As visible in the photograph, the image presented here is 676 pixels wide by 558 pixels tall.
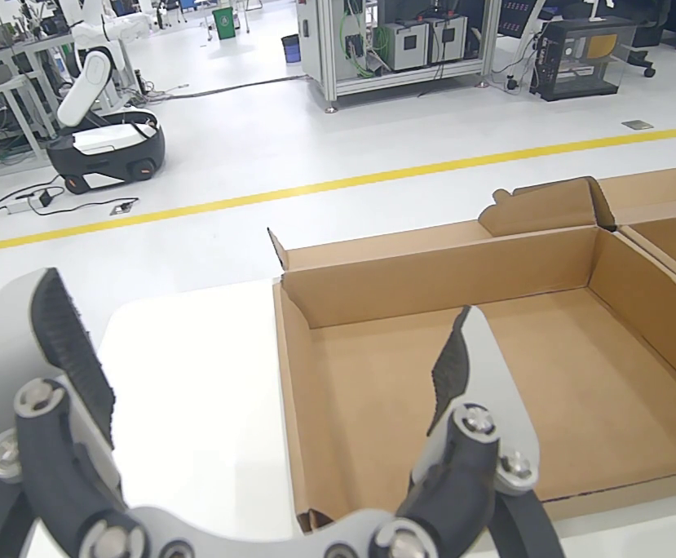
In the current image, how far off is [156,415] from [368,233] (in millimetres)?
1487

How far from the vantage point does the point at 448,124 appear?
2.562m

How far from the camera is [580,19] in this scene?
2939 mm

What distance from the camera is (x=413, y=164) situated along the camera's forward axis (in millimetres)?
2209

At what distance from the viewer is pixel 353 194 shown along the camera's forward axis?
200.5 centimetres

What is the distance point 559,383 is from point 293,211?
1.675 meters

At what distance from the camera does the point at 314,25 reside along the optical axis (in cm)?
268.7

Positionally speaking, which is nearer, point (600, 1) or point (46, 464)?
point (46, 464)

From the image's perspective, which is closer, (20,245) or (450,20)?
(20,245)

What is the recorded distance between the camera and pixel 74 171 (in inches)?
83.74

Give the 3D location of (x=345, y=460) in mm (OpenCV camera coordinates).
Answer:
(6, 139, 302)

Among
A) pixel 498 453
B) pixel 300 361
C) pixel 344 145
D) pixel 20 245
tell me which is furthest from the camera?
pixel 344 145

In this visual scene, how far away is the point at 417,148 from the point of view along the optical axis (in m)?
2.350

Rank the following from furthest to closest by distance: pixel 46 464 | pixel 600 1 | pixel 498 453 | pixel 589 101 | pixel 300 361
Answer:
1. pixel 600 1
2. pixel 589 101
3. pixel 300 361
4. pixel 498 453
5. pixel 46 464

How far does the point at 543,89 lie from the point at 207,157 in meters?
2.247

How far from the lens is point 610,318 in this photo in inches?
15.99

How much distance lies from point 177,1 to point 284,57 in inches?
124.81

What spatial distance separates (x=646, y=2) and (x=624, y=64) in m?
0.566

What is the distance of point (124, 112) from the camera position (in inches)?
91.96

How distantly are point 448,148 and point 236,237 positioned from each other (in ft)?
4.289

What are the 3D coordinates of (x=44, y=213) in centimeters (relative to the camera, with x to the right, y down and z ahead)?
(-180.5, -41.8, 211.4)

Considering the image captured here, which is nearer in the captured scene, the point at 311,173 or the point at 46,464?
the point at 46,464

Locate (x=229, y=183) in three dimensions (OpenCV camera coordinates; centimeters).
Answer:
(-61.9, -55.2, 220.0)
